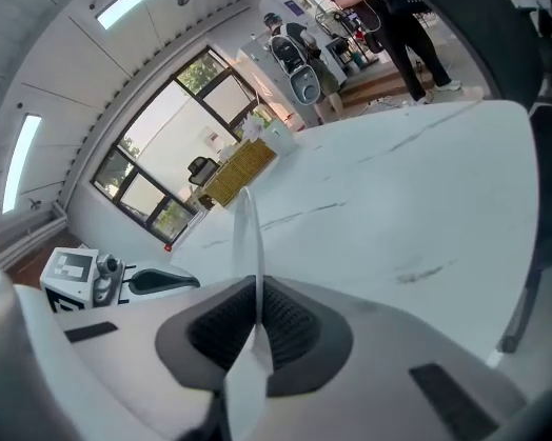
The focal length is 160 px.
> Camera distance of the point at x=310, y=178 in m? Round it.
0.3 m
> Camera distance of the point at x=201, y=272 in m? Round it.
0.3 m
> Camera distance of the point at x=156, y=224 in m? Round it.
2.7 m
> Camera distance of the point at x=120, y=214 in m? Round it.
2.2 m
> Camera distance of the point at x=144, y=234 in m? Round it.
2.5 m
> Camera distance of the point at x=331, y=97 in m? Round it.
1.9 m
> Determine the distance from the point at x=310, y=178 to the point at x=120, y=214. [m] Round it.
3.5 m
